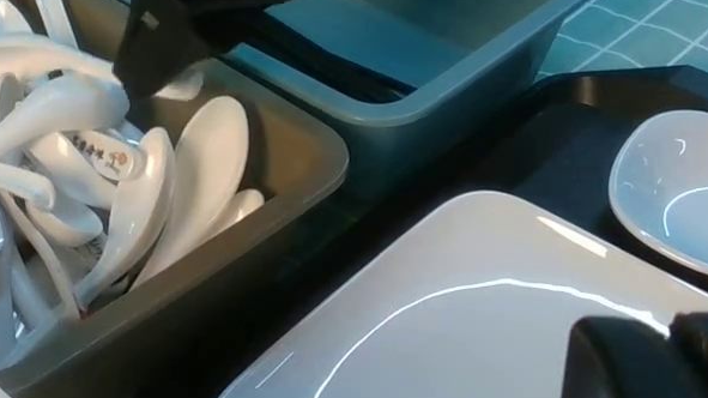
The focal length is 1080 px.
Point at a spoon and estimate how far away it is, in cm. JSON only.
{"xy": [144, 197], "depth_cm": 53.6}
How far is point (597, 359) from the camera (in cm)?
10.6
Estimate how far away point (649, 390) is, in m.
0.099
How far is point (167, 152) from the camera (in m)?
0.540
